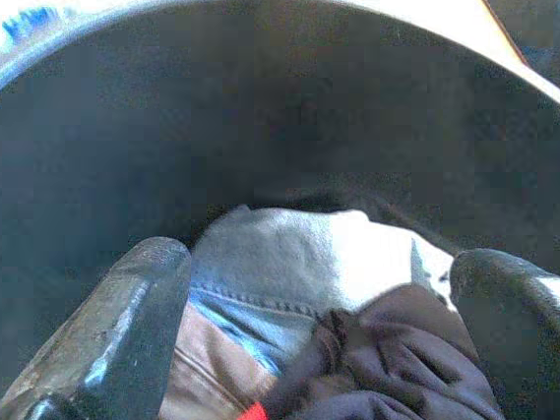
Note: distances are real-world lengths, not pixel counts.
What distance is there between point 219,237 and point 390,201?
12.8 centimetres

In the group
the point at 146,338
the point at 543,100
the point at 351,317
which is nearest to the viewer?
the point at 146,338

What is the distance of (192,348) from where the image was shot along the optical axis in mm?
263

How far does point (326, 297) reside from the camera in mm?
282

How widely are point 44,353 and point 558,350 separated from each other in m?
0.083

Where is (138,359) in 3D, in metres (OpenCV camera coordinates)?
(-0.023, 0.025, 0.066)

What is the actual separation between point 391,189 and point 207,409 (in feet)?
0.618

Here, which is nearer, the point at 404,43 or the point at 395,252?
the point at 404,43

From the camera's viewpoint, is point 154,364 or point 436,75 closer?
point 154,364

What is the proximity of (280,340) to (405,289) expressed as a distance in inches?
3.67

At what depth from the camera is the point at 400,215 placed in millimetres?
295

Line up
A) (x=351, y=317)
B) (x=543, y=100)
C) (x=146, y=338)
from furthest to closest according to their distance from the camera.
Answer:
(x=351, y=317) → (x=543, y=100) → (x=146, y=338)

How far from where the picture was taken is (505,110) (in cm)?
20.7

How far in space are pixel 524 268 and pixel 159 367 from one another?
3.00 inches

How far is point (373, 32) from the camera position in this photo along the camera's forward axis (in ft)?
0.665

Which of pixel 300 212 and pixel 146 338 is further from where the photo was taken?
pixel 300 212

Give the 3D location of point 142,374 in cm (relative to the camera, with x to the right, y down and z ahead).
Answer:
(-2.3, 2.8, 6.8)

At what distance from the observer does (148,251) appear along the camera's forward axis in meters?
0.087

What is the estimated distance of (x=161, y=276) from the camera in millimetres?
79

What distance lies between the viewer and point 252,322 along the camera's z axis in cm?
28.2

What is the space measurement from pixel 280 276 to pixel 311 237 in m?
0.036

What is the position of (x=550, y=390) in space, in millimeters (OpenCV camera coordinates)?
(48, 32, 69)

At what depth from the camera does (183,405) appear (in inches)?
9.24
